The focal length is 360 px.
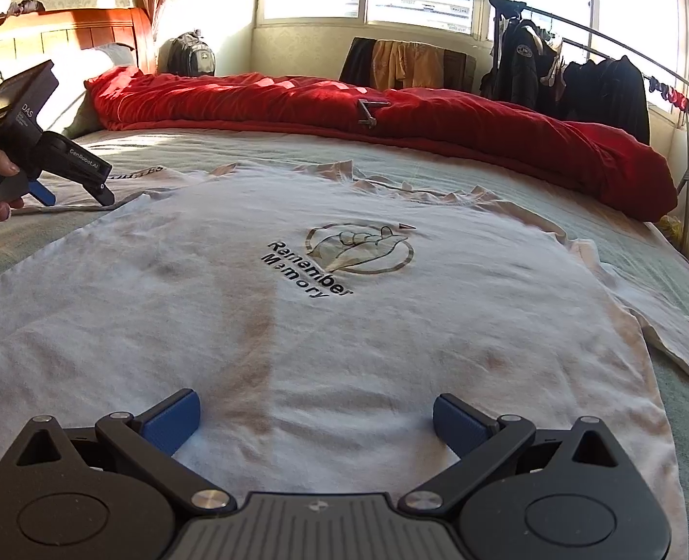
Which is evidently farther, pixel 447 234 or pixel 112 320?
pixel 447 234

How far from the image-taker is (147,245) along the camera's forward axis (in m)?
0.25

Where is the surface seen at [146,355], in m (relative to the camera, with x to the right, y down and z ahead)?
(-0.096, 0.035, 0.155)

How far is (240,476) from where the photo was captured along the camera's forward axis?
4.30 inches

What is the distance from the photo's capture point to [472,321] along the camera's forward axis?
0.20m

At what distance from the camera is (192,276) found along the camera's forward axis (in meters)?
0.22

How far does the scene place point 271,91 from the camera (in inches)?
31.85

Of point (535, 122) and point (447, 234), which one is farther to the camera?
point (535, 122)

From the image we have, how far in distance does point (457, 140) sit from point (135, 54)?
147.0cm

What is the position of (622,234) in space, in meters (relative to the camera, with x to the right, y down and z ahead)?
(0.474, -0.089, 0.478)

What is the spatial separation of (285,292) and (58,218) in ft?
0.97

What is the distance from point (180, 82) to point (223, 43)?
139.3cm

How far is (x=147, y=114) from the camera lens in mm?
889

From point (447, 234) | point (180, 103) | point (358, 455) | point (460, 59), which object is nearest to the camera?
point (358, 455)

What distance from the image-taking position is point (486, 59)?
1.91 meters

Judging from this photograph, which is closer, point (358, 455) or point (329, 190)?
point (358, 455)

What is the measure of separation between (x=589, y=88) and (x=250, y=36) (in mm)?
2305

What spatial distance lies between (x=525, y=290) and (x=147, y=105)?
1.10 m

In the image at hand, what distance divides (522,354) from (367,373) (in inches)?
3.57

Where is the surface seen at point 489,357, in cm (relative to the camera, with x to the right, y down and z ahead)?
(7.6, 3.9, 17.6)

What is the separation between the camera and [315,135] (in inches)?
29.61

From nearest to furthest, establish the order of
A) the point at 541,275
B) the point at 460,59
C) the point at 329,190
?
the point at 541,275 < the point at 329,190 < the point at 460,59

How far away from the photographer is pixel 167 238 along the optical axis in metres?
0.26
